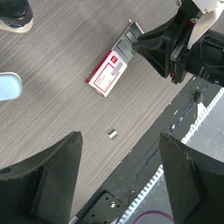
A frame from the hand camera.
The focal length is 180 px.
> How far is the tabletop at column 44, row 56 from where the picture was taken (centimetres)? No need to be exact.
26 centimetres.
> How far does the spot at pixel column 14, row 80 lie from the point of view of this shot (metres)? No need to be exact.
0.21 metres.
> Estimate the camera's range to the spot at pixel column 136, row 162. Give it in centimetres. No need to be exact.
39 centimetres.
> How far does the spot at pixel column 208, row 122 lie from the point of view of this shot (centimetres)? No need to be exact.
49 centimetres.
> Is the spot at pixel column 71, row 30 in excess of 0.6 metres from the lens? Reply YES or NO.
NO.
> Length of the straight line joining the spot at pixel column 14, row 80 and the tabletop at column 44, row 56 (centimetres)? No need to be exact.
7 centimetres.
